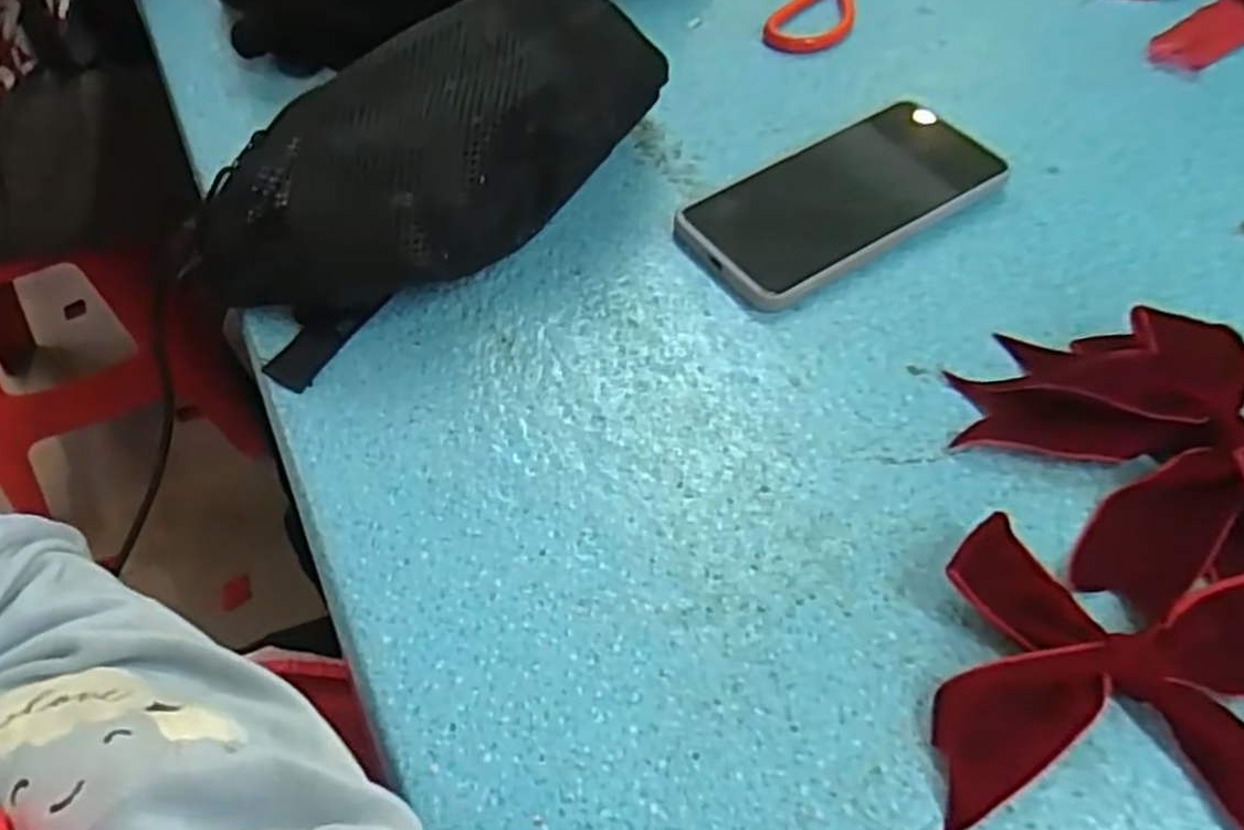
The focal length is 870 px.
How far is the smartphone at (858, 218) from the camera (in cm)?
44.5
